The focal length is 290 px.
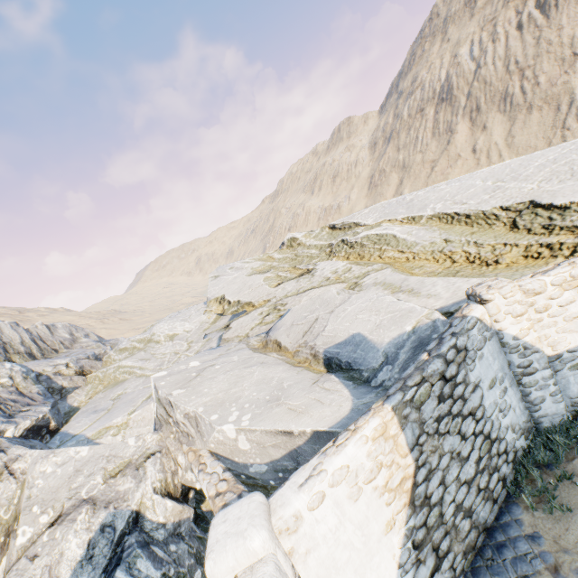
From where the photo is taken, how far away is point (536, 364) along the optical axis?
5.61 m

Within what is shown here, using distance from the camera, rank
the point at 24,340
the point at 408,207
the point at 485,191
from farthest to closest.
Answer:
the point at 24,340, the point at 408,207, the point at 485,191

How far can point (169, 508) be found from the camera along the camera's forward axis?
18.4 ft

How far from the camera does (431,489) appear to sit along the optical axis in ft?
14.4

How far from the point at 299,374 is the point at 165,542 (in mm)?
3879

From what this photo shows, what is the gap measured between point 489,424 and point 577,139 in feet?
37.7

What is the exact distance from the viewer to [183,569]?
4.95 m

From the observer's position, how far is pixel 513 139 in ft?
111

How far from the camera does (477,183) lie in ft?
36.4

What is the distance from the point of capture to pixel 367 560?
3709mm

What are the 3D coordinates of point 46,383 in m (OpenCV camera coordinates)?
(-12.59, 4.90, 15.00)

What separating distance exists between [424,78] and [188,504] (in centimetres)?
7412

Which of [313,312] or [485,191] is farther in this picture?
[485,191]

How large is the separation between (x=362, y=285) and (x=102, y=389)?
13475 mm

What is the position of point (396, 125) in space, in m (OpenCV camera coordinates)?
(22.35, -33.94, 59.84)

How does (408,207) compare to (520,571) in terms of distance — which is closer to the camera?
(520,571)

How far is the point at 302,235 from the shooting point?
1537cm

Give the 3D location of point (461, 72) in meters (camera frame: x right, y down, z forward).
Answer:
(27.06, -33.84, 45.22)

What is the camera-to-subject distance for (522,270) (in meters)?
8.06

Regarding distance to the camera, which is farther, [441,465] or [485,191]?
[485,191]

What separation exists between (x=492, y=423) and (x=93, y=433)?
10.7 m

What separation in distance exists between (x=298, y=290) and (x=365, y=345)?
5533 millimetres

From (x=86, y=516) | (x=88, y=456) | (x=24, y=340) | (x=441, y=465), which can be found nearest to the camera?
(x=441, y=465)
